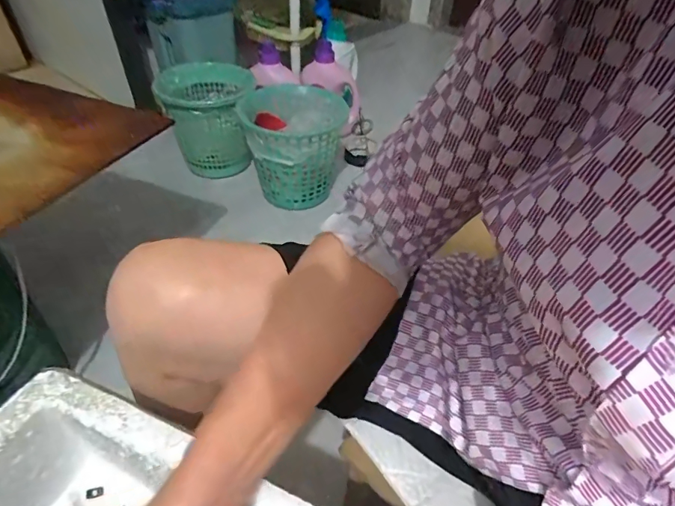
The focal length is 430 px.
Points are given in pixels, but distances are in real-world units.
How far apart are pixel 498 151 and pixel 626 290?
11.4 centimetres

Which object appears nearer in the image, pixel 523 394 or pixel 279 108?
pixel 523 394

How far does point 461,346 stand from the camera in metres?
0.341

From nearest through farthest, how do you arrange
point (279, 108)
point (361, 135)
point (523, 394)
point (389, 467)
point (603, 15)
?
point (603, 15) → point (523, 394) → point (389, 467) → point (279, 108) → point (361, 135)

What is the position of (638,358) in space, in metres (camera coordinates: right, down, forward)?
(0.117, 0.041, 0.163)

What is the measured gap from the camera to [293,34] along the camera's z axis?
123.2 centimetres

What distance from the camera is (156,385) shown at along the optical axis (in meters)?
0.387

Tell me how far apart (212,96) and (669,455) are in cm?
121.6

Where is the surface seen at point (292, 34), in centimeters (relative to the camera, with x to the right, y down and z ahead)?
(-12.7, -62.8, 124.6)

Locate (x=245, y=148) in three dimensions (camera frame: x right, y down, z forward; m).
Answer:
(-0.246, -0.279, 1.159)

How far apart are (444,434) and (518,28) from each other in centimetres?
31.0

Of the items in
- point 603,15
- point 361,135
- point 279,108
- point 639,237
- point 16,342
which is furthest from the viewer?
point 361,135

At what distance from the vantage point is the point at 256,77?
1178 mm

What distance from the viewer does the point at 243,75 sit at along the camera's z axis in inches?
45.55

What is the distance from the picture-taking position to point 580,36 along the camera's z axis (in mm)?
201

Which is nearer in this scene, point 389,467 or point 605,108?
point 605,108

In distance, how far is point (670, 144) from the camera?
0.503 ft

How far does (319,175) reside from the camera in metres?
1.041

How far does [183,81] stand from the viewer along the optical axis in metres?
1.077

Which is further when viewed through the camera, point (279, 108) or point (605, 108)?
point (279, 108)

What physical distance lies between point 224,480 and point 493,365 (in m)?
0.200

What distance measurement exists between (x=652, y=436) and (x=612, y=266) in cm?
6.5

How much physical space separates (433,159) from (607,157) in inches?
4.34
